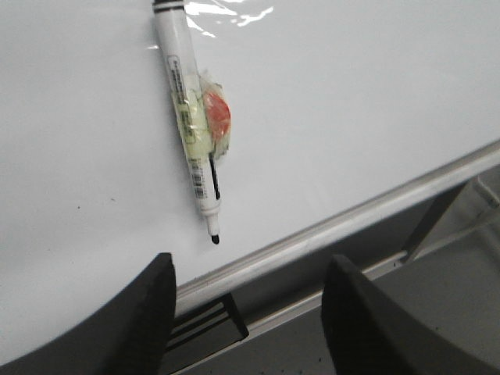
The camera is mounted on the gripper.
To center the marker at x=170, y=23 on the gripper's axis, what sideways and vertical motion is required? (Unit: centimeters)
3.5 left, 7.3 up
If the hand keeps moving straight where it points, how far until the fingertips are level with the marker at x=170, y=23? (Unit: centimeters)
9.5
